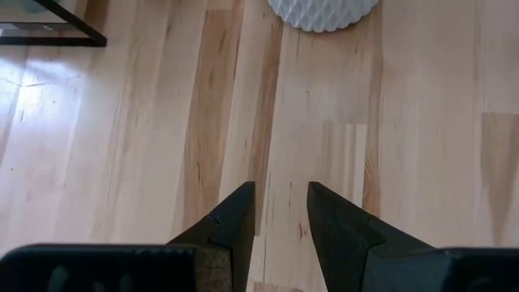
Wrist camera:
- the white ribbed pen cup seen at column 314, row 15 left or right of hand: right
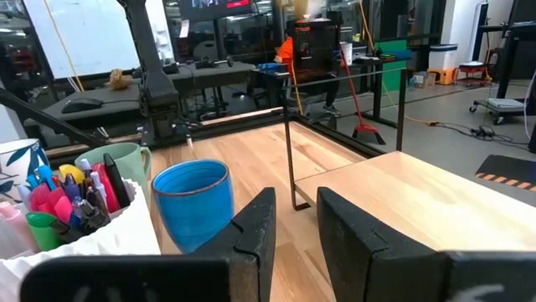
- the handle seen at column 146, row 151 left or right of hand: left
